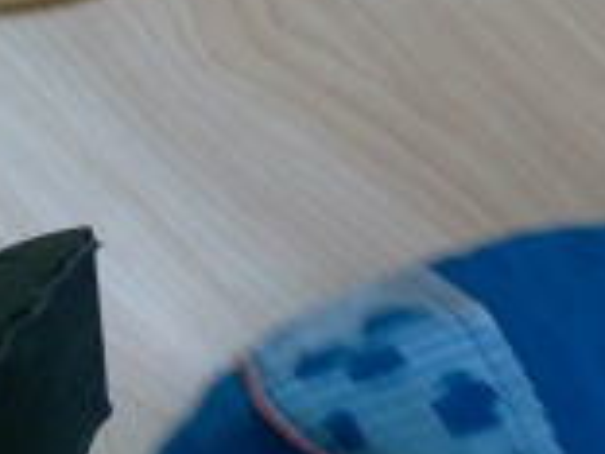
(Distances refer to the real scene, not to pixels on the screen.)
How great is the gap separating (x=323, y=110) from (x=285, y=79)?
0.052ft

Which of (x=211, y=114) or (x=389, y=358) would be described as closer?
(x=389, y=358)

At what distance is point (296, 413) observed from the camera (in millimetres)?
167

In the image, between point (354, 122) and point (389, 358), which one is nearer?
point (389, 358)

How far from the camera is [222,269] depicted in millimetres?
237

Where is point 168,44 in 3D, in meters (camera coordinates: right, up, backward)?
(-0.041, 0.057, -0.263)

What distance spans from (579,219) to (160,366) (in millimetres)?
136

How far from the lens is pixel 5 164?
0.239 meters

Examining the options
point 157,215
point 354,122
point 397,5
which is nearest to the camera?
point 157,215

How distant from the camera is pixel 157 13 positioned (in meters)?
0.267

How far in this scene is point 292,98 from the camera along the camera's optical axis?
10.34 inches

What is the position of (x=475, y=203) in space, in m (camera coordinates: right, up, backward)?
(0.053, 0.007, -0.258)

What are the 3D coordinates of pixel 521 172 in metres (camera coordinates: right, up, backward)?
(0.070, 0.017, -0.265)

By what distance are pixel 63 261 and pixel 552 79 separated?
229mm

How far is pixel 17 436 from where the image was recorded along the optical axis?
7.6 centimetres

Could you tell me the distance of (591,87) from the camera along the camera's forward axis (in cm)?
28.4

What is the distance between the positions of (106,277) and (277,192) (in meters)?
0.054

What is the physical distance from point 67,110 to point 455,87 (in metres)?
0.122

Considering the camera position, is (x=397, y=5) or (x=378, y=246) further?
(x=397, y=5)

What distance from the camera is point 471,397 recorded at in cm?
16.0

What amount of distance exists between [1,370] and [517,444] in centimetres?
11.1

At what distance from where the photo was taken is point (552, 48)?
0.943ft

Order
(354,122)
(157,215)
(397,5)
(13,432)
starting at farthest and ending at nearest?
1. (397,5)
2. (354,122)
3. (157,215)
4. (13,432)
